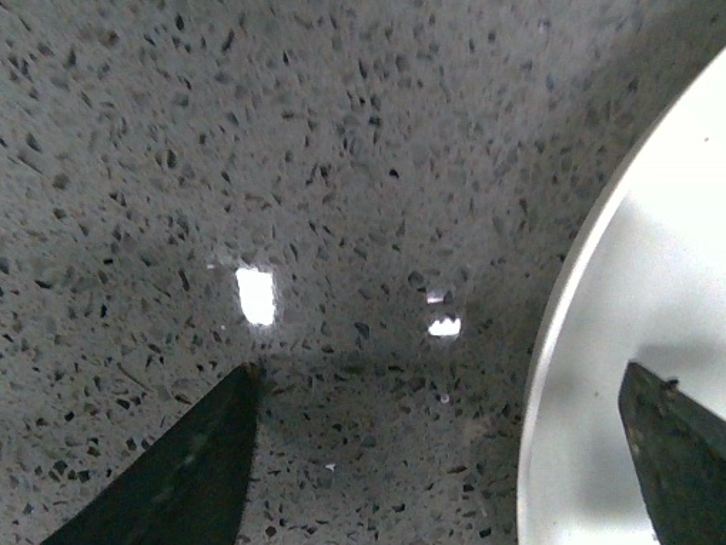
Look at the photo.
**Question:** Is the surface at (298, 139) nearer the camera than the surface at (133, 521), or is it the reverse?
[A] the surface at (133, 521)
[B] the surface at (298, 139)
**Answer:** [A]

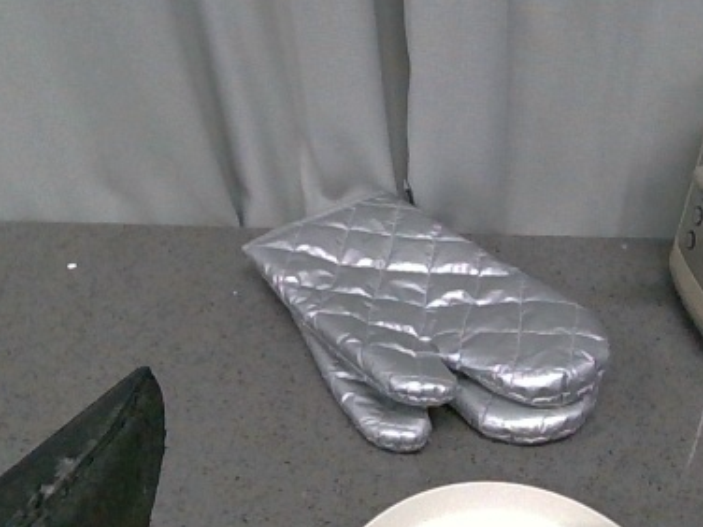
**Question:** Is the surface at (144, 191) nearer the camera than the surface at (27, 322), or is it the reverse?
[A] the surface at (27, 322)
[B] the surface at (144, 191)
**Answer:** [A]

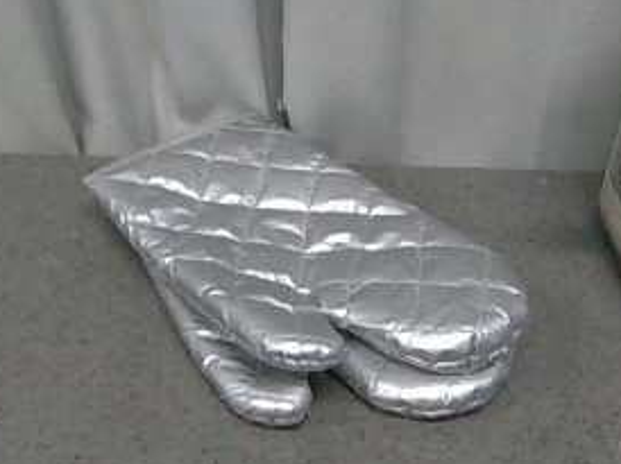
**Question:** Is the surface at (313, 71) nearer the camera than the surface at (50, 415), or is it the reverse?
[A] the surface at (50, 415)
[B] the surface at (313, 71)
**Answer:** [A]

